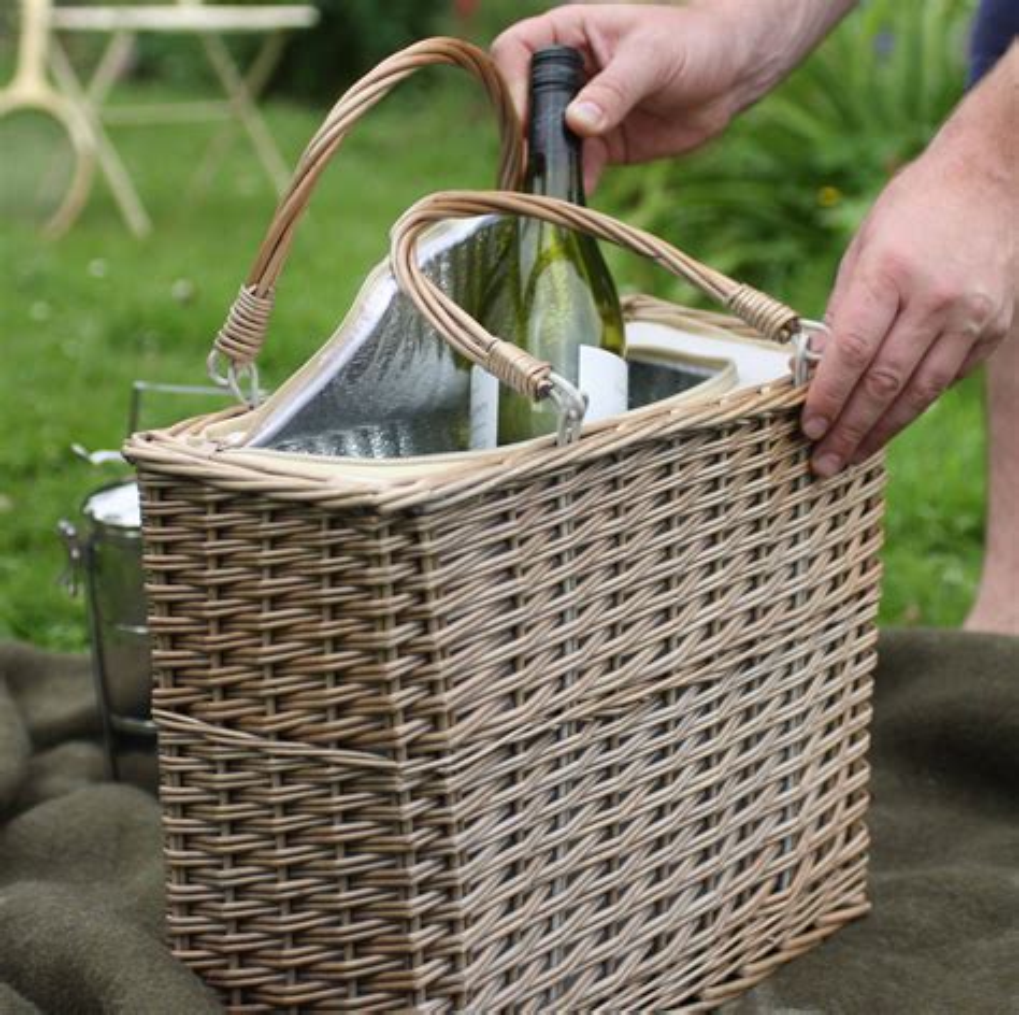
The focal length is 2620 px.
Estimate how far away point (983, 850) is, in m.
1.487
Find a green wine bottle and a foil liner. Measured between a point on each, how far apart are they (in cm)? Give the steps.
Green wine bottle: at (549, 282), depth ≈ 136.1 cm
Foil liner: at (415, 366), depth ≈ 125.7 cm
Gap across the image ≈ 8.2 cm
Depth gap = 136.1 - 125.7 = 10.4 cm
Straight-line distance = √(gap across the image² + depth gap²) = √(8.2² + 10.4²) = 13.2 cm
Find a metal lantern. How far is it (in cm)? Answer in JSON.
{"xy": [119, 588], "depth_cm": 151.9}
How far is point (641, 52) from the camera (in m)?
1.448
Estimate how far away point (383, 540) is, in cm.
112.5
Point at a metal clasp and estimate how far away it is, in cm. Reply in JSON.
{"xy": [568, 409], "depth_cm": 116.3}
